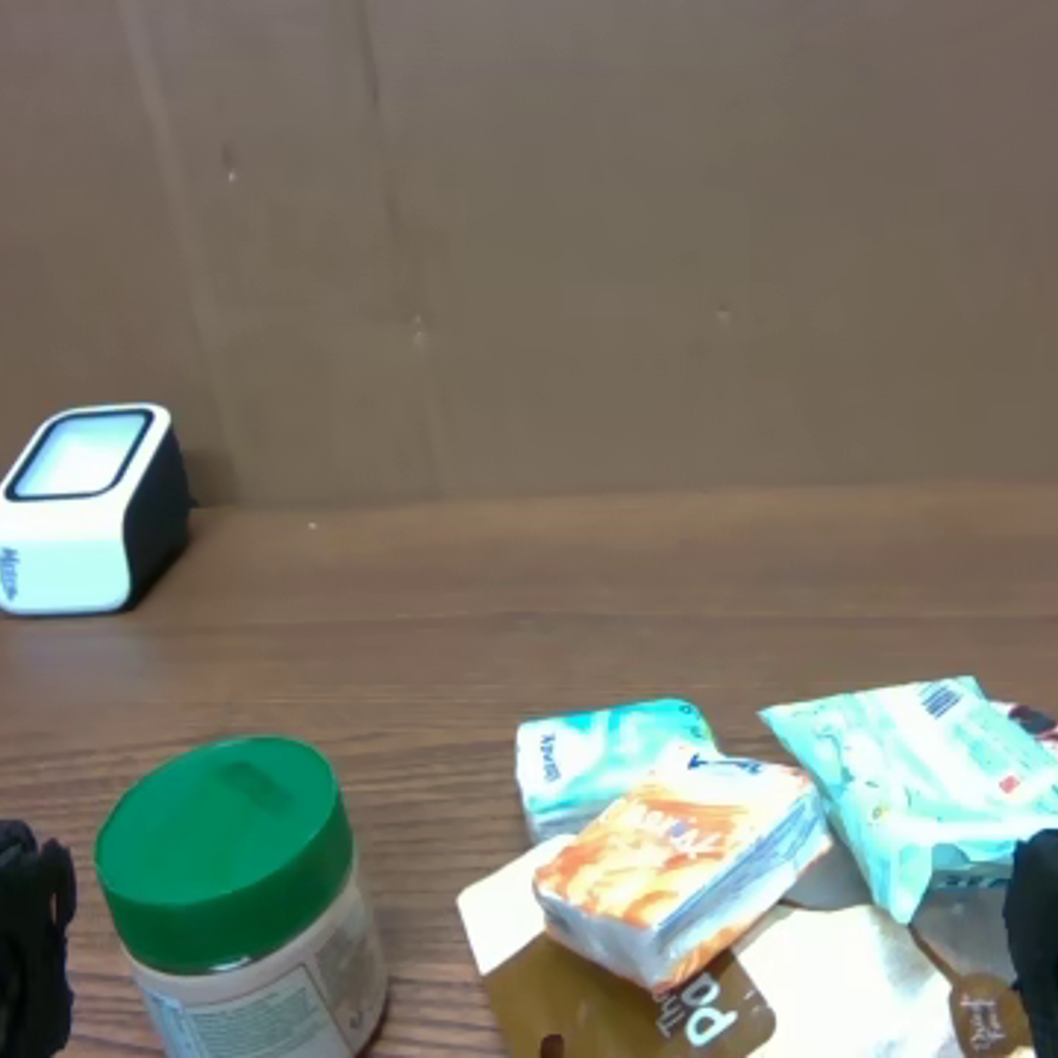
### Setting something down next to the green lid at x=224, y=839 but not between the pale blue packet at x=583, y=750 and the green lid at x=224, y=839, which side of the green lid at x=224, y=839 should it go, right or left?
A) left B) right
A

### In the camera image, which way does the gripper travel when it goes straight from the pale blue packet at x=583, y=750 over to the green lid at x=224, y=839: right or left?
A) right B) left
B

